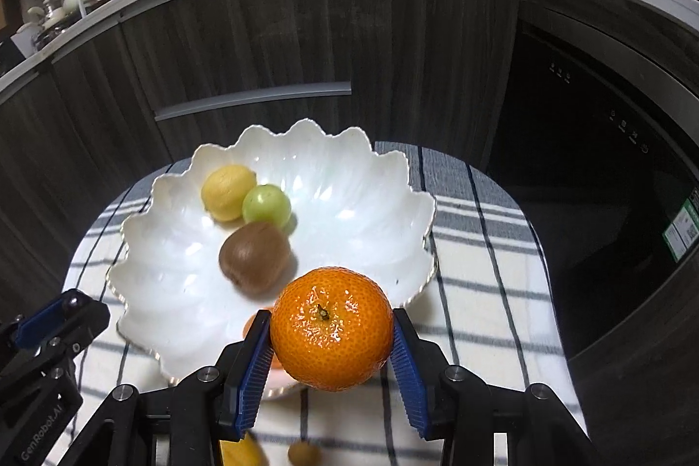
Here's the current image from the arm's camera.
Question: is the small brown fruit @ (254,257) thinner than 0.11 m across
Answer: yes

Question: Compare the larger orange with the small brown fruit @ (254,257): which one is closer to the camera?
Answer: the larger orange

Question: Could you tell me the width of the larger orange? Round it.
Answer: roughly 0.04 m

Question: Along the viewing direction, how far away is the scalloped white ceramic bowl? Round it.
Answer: roughly 0.29 m

